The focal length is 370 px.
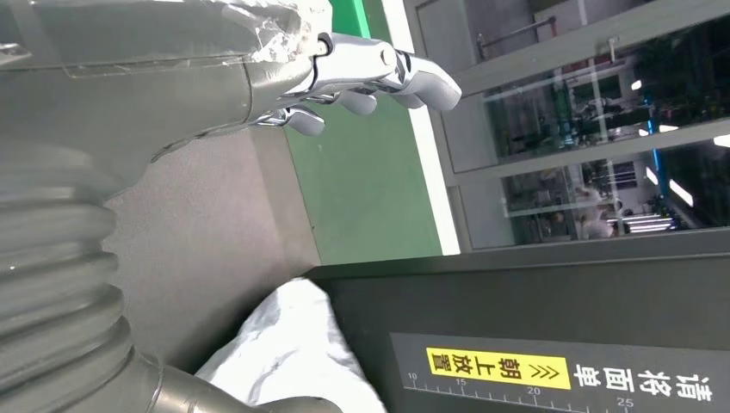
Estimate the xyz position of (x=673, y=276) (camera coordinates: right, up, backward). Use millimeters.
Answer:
(144, -32, -172)

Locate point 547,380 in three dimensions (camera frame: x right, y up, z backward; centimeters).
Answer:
(10.6, -10.1, -21.5)

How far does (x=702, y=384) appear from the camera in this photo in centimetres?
17.4

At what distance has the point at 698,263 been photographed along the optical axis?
166 mm

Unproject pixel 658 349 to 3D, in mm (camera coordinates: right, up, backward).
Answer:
(145, -70, -181)

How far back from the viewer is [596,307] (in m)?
0.192

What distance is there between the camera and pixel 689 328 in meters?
0.172

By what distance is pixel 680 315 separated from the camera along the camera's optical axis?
0.173 metres

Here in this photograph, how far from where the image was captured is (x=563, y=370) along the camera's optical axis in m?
0.209

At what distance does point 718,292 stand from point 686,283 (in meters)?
0.011

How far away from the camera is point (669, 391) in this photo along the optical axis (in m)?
0.182

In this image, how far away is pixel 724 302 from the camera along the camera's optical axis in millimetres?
164

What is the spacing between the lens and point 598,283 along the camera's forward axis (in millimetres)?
190
